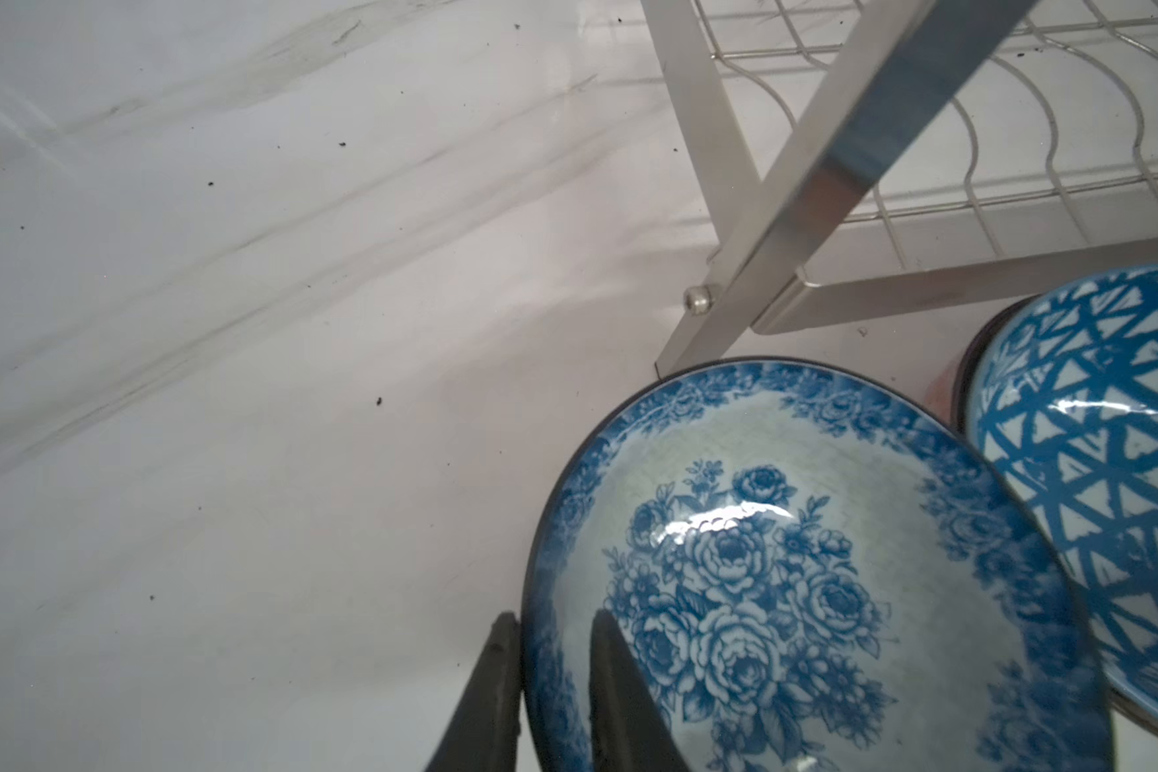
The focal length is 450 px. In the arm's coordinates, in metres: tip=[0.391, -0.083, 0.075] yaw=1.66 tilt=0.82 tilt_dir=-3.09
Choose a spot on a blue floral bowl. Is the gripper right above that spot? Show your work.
Blue floral bowl: pixel (822, 568)
Spot straight below the gripper: (553, 637)
Gap right in the image: about 0.077 m
Gap up in the image: about 0.012 m
Image right, in the arm's axes = (cos(yaw), sin(yaw)) = (cos(1.66), sin(1.66)) = (-0.089, 0.996)
Image up, in the arm's axes = (-sin(yaw), cos(yaw)) = (-0.996, -0.089)
Move = gap right * image right + gap up * image up = 0.077 * (-0.089, 0.996) + 0.012 * (-0.996, -0.089) = (-0.019, 0.076) m
Target = tip + move = (0.391, -0.083) + (-0.019, 0.076) = (0.372, -0.007) m
Distance to move = sqrt((-0.019)^2 + 0.076^2) = 0.078 m
Lined up (within 0.02 m)? 0.078 >= 0.02, so no
